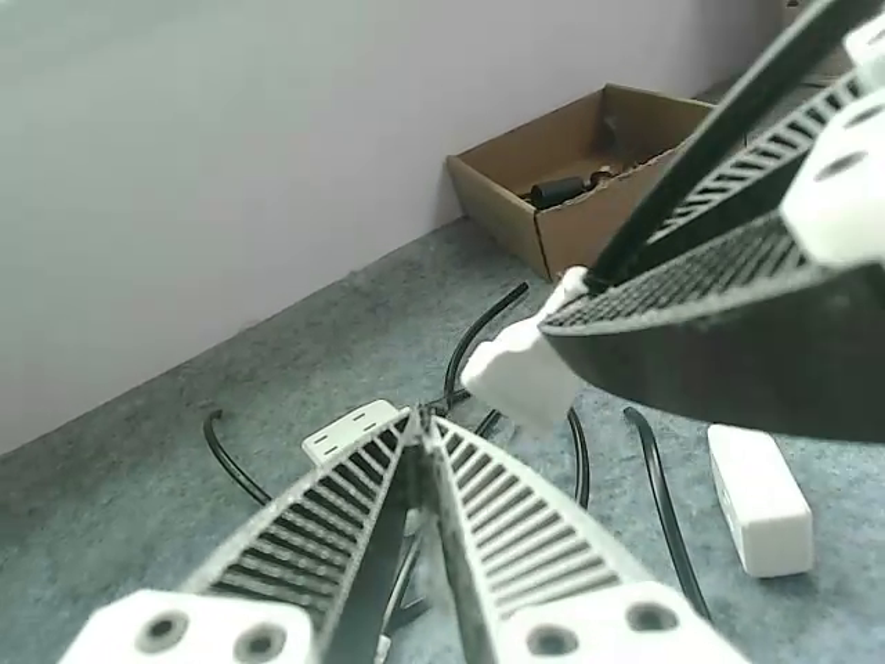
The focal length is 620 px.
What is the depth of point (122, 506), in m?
0.348
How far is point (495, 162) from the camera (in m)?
0.497
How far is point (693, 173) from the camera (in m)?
0.098
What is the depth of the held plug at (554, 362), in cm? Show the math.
True span ≈ 2.0 cm
Edge pixels: (519, 321), (578, 390)
Span in pixels = sqrt((578 - 519)^2 + (390 - 321)^2) = 91 px
Distance from the camera = focal length * true span / span in pixels = 620 * 2.0 / 91 = 13.6 cm
